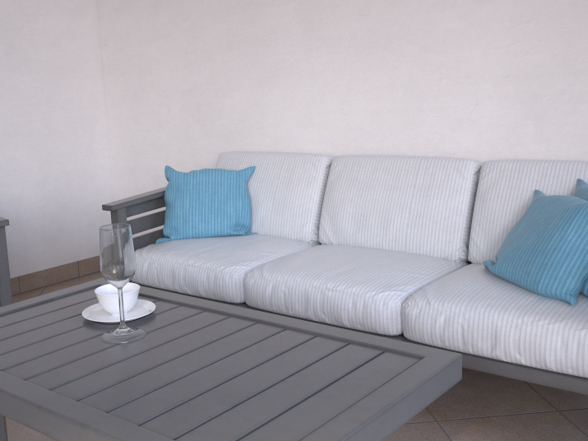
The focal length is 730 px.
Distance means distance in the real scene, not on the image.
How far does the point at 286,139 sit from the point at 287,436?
93.3 inches

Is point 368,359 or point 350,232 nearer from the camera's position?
point 368,359

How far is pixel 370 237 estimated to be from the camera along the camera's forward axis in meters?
2.97

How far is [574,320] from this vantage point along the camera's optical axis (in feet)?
6.84

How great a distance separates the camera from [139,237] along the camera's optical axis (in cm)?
330

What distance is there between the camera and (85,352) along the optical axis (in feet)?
5.69

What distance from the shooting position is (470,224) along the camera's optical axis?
2.81 m

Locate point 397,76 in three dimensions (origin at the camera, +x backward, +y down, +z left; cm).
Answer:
(-313, -61, -44)

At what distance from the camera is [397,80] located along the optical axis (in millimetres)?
3132

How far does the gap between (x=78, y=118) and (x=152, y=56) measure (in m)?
0.60

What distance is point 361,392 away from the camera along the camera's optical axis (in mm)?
1475

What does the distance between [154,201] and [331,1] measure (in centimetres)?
122

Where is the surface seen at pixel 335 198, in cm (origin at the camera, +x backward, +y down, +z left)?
(-310, -9, -17)

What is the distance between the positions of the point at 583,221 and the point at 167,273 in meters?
1.60

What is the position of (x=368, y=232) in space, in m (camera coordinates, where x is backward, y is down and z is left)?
(-2.97, 0.05, -0.30)

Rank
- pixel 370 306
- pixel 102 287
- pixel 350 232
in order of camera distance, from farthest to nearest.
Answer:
pixel 350 232
pixel 370 306
pixel 102 287

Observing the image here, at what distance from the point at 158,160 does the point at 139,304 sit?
215 cm

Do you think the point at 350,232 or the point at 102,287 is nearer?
the point at 102,287

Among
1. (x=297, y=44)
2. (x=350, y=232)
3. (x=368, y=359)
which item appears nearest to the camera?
(x=368, y=359)

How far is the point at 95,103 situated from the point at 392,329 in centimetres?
260

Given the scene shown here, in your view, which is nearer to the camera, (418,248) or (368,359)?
(368,359)

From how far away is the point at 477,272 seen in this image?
2.53 m

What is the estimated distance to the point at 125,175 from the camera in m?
4.31
